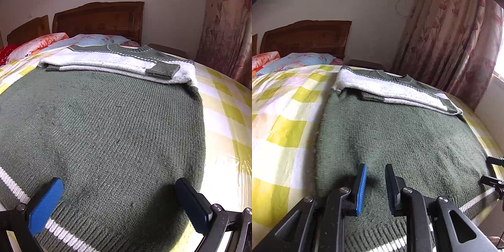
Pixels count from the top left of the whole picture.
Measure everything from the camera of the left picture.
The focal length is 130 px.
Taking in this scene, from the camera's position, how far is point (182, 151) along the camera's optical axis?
5.04 inches

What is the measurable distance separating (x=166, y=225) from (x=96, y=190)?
0.07 m

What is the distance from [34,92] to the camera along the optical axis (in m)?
0.19

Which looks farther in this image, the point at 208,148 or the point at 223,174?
the point at 208,148

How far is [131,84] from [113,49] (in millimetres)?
259

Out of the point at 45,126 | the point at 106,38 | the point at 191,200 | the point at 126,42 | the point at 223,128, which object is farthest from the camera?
the point at 126,42

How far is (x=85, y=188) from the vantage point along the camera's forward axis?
0.318 ft

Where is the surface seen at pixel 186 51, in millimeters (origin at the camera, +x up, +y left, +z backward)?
(946, -749, -1349)

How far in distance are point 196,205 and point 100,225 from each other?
70mm

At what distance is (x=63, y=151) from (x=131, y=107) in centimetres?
9.4

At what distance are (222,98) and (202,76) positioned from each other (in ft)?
0.32

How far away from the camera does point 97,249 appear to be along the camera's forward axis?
64 millimetres

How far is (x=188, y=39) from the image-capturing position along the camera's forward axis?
122.4cm

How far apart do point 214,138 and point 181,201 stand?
110mm

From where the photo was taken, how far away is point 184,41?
4.170 ft

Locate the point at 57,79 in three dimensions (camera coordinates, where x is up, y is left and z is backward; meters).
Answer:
(0.096, 0.134, -0.228)

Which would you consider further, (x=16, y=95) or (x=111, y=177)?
(x=16, y=95)

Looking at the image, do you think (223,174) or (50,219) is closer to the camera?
(50,219)

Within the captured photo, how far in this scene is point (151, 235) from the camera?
0.07m

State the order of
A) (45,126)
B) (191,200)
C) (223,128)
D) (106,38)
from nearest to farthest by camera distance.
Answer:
(191,200), (45,126), (223,128), (106,38)

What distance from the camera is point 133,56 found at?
28.1 cm

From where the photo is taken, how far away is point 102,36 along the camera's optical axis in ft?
3.38

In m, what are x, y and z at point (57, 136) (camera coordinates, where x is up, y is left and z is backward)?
(-0.010, 0.073, -0.130)
